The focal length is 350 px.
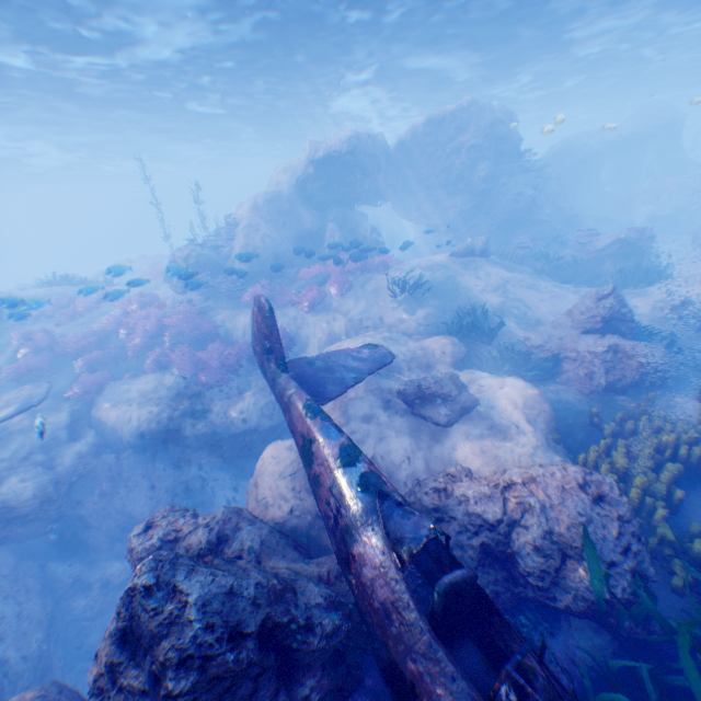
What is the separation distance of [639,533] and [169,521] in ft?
21.5

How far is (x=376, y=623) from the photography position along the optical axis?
11.6 feet

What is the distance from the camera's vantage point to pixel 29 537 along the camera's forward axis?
30.7 ft

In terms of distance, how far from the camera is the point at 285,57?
1870 centimetres

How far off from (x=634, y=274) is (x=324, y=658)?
1763cm

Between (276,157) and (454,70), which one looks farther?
(276,157)

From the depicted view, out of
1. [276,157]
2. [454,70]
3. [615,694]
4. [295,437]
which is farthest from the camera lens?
[276,157]

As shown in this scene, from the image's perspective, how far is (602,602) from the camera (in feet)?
13.5

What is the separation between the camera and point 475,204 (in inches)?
850

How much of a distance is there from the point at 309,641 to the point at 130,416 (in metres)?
11.2

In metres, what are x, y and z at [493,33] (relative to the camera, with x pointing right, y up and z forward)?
(7.62, 16.91, 18.69)

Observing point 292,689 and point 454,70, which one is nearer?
point 292,689

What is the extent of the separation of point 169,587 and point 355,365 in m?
5.04

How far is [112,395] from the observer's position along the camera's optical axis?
43.3ft

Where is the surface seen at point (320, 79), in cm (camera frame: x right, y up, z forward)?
(-193, 1738, 2247)

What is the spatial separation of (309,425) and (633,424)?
703cm

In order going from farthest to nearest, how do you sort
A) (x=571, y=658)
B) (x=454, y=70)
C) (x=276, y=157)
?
(x=276, y=157) > (x=454, y=70) > (x=571, y=658)

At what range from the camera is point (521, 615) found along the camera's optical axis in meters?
4.45

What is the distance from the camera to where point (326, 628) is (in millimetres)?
3604

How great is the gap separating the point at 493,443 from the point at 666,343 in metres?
7.55

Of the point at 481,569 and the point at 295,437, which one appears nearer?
the point at 481,569

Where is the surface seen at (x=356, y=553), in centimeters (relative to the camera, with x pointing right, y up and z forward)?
(7, -229, 396)

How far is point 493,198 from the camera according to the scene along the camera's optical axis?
2166 centimetres
